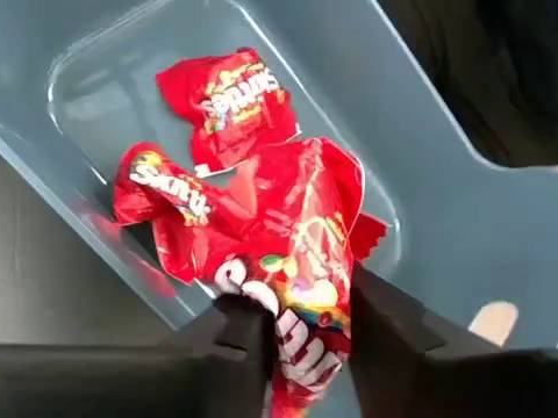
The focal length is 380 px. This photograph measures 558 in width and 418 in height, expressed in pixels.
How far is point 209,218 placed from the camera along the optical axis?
0.099m

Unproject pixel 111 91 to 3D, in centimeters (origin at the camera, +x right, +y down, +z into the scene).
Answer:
(-9.5, -6.7, 21.0)

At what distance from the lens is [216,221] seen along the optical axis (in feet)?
0.320

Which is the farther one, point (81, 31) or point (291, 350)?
point (81, 31)

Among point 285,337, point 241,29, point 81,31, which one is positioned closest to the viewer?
point 285,337

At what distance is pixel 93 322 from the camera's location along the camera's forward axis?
0.200m

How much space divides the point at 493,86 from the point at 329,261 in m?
0.368

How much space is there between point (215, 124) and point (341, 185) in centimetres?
13.5

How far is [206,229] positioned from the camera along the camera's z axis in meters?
0.098

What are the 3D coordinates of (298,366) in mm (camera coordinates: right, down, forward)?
(4, 35, 84)

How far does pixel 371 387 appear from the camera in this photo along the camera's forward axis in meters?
0.078

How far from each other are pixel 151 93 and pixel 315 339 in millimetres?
185

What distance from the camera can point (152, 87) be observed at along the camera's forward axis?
0.715ft

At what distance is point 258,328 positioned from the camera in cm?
6.7

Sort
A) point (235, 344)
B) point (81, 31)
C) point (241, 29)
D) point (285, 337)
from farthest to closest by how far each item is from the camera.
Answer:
1. point (241, 29)
2. point (81, 31)
3. point (285, 337)
4. point (235, 344)

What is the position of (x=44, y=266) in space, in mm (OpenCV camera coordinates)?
(-123, 30, 193)

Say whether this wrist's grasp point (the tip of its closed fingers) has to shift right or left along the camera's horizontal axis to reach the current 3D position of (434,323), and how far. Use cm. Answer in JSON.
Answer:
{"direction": "right", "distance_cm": 2.0}

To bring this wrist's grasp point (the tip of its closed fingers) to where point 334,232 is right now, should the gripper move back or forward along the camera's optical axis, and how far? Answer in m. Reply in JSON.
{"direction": "back", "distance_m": 0.023}

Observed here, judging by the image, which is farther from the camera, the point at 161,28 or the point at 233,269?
the point at 161,28

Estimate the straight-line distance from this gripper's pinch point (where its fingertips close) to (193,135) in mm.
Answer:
139

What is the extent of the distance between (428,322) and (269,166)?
52 millimetres

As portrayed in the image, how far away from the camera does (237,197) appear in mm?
97

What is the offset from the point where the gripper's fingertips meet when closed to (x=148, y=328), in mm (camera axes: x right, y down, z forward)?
(-82, 48, 102)

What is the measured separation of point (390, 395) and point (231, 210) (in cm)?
5.4

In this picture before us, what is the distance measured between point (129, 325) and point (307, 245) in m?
0.164

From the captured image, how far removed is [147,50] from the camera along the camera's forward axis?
0.220m
